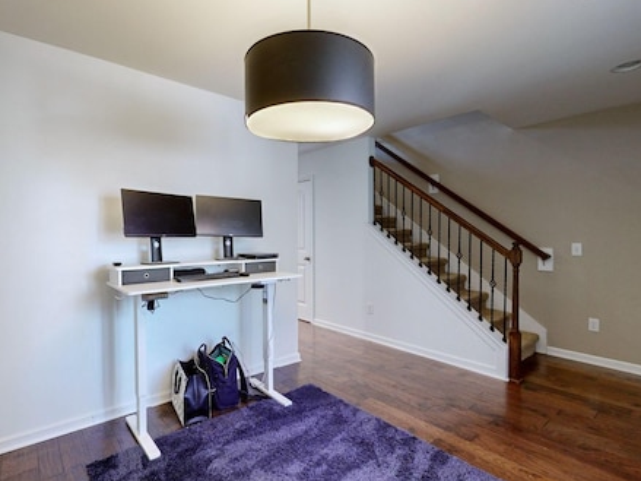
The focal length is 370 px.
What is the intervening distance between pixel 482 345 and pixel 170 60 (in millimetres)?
3366

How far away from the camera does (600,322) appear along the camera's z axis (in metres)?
3.62

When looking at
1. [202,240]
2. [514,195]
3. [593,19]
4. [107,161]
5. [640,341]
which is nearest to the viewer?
[593,19]

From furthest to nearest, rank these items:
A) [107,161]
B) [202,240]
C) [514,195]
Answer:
[514,195], [202,240], [107,161]

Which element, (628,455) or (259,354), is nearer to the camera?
(628,455)

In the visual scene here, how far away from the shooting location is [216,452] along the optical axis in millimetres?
2073

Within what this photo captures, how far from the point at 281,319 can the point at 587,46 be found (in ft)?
9.72

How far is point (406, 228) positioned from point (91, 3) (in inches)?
152

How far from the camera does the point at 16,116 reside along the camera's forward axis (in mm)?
2060

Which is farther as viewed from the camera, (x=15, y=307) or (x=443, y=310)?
(x=443, y=310)

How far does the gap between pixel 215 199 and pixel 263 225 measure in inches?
24.7

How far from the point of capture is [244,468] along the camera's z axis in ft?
6.37

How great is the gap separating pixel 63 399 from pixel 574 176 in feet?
15.1

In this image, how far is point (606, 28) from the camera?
6.94ft

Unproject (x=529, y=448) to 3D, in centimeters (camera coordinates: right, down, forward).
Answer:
(119, 119, 221)

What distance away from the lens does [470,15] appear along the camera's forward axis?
1.98 meters

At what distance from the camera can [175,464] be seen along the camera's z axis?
77.3 inches

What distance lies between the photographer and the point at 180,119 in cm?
275

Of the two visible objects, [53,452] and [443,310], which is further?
[443,310]

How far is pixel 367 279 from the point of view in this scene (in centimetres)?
431

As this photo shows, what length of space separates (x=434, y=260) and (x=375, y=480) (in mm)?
2880

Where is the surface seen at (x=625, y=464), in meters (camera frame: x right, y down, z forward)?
(1.62, 1.19, 2.08)

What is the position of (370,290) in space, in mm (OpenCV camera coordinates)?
(555, 565, 4290)
